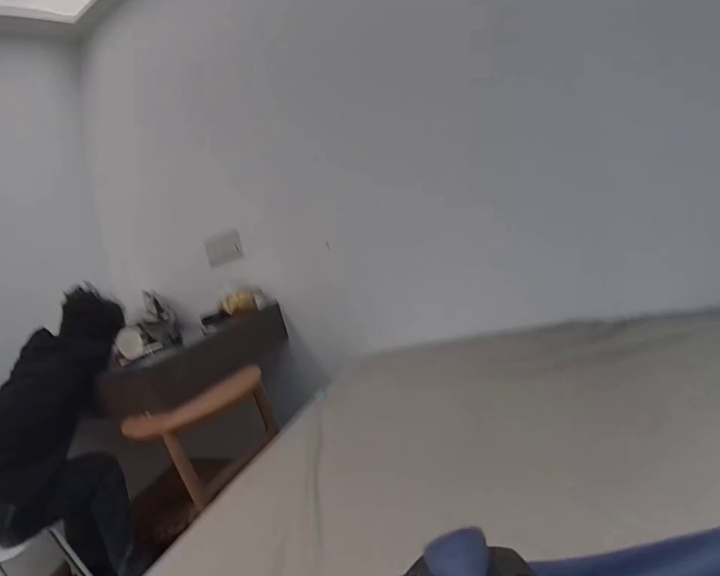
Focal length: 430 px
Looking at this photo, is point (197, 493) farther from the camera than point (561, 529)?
Yes.
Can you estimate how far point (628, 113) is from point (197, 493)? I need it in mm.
1553 mm.
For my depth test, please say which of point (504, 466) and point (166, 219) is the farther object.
Point (166, 219).
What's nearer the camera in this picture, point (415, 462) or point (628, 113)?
Point (415, 462).
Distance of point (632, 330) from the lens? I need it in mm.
982 mm.
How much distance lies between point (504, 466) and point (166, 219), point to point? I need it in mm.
1619 mm.
